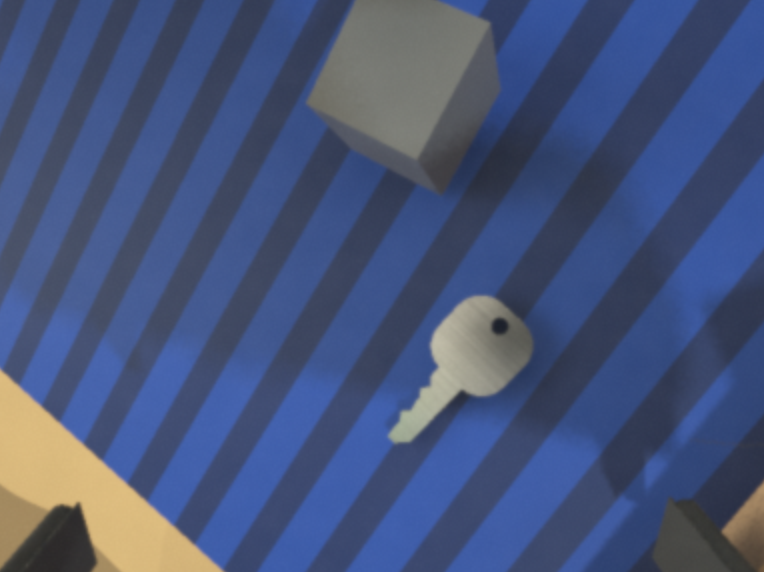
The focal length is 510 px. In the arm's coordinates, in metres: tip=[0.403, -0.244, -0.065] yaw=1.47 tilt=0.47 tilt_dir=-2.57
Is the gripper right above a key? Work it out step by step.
Key: pixel (469, 361)
Where the gripper would land: (412, 486)
Offset right in the image: about 0.014 m
Offset up in the image: about 0.032 m
Image right, in the arm's axes = (cos(yaw), sin(yaw)) = (cos(1.47), sin(1.47)) = (0.101, 0.995)
Image up, in the arm's axes = (-sin(yaw), cos(yaw)) = (-0.995, 0.101)
Move = offset right * image right + offset up * image up = 0.014 * (0.101, 0.995) + 0.032 * (-0.995, 0.101) = (-0.030, 0.017) m
New position = tip + move = (0.403, -0.244) + (-0.030, 0.017) = (0.373, -0.227) m
Distance to move = sqrt((-0.030)^2 + 0.017^2) = 0.034 m
Lined up (within 0.02 m)? 0.034 >= 0.02, so no
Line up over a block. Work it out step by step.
Block: pixel (409, 83)
Where the gripper would land: (412, 486)
Offset right in the image: about 0.006 m
Offset up in the image: about 0.084 m
Image right, in the arm's axes = (cos(yaw), sin(yaw)) = (cos(1.47), sin(1.47)) = (0.101, 0.995)
Image up, in the arm's axes = (-sin(yaw), cos(yaw)) = (-0.995, 0.101)
Move = offset right * image right + offset up * image up = 0.006 * (0.101, 0.995) + 0.084 * (-0.995, 0.101) = (-0.083, 0.014) m
New position = tip + move = (0.403, -0.244) + (-0.083, 0.014) = (0.320, -0.230) m
Distance to move = sqrt((-0.083)^2 + 0.014^2) = 0.084 m
Lined up before the move (within 0.02 m)? 0.084 >= 0.02, so no
